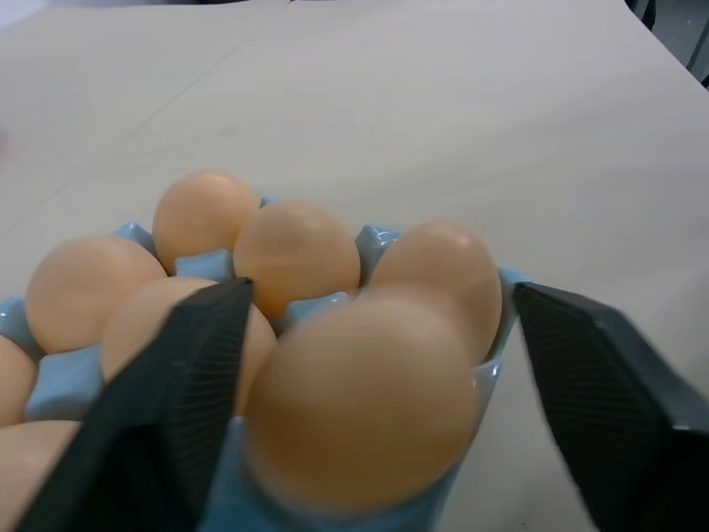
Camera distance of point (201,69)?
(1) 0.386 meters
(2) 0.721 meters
1
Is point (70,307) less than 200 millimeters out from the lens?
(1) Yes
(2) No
1
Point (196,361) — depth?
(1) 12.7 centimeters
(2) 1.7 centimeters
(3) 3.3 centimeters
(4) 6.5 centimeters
4
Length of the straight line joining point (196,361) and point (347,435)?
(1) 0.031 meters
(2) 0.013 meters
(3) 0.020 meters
1
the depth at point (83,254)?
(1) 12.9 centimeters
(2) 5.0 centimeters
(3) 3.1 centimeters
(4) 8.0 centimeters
1
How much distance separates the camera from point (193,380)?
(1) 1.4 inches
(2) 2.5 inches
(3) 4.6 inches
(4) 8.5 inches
2
